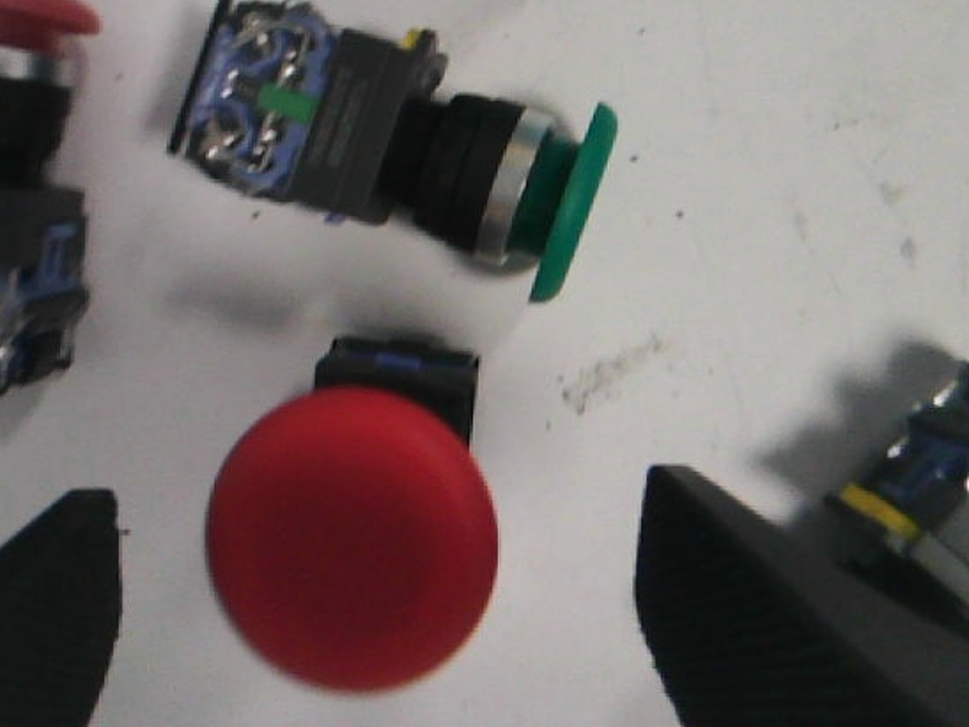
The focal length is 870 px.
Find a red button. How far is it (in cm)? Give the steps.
Position in the image: (353, 532)
Edge pixels: (273, 411), (431, 668)
Size in the image = sqrt((431 - 273)^2 + (668 - 411)^2) = 302 px
Actual size ≈ 3.8 cm
Depth = focal length * actual size / size in the image = 870 * 3.8 / 302 = 10.9 cm
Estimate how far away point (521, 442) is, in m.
0.182
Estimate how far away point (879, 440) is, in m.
0.172
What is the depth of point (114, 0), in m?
0.188
